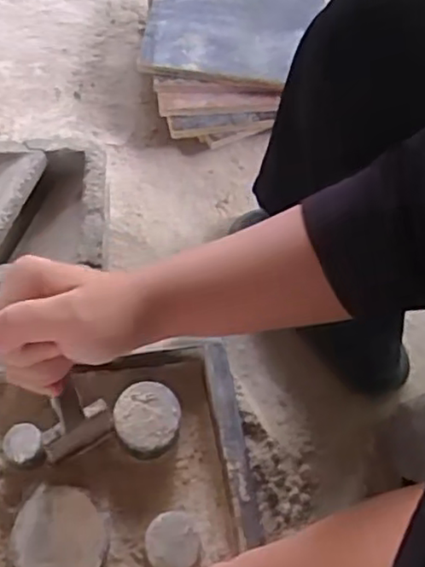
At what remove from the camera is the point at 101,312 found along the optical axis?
33.7 cm

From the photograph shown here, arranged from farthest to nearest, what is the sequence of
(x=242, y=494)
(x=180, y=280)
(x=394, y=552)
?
(x=242, y=494)
(x=180, y=280)
(x=394, y=552)

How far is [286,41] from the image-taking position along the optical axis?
2.784ft

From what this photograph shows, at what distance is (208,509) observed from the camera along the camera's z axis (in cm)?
57.7

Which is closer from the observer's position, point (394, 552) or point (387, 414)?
point (394, 552)

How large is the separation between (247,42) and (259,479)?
557 millimetres

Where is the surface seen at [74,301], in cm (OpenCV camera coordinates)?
(-7.1, 0.8, 32.9)

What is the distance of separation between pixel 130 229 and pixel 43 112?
232mm

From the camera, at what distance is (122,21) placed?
3.258 feet

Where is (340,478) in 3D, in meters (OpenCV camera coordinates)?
(0.128, 0.193, 0.691)

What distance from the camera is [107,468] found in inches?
23.42

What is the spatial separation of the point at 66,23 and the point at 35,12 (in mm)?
56

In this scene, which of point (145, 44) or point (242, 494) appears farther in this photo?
point (145, 44)

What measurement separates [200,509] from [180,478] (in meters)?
0.03

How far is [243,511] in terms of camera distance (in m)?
0.55

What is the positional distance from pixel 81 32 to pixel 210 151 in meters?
0.32

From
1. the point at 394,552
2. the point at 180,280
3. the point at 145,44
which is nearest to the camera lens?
the point at 394,552

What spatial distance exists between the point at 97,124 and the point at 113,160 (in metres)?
0.07

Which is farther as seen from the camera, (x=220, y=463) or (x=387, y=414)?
(x=387, y=414)

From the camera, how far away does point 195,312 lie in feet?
1.23

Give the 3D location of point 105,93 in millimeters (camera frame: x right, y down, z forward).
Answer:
(-160, -282, 904)

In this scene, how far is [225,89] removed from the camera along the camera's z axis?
2.714 feet

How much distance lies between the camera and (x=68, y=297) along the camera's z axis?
1.084 ft
